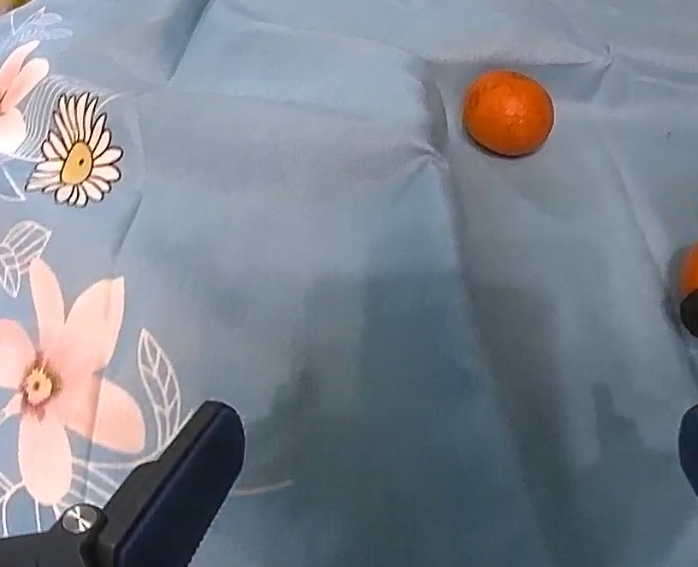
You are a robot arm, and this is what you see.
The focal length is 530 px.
Prompt: Could you figure out which of the spot at pixel (x=44, y=392) and the spot at pixel (x=32, y=150) is farther away?
Response: the spot at pixel (x=32, y=150)

Prompt: I'm trying to tell which is farther from the camera, the spot at pixel (x=601, y=251) or the spot at pixel (x=659, y=126).
Response: the spot at pixel (x=659, y=126)

Prompt: Quick one: depth of the spot at pixel (x=369, y=386) in centimeters? No need to be exact. Don't use digits.
Response: seventeen centimetres

Prompt: How far would I have to move to get from the spot at pixel (x=44, y=392) to the spot at pixel (x=97, y=430) in a straight line in centimeters? No need to be exact. Don't use digits.
Response: three centimetres

Prompt: Is the spot at pixel (x=118, y=522) less than 3 centimetres out from the lens? True or false?
Response: false

Prompt: Compute the depth of the spot at pixel (x=97, y=430) in camera coordinates. Use centimeters. No need to be exact. Don't use digits.
Response: seventeen centimetres

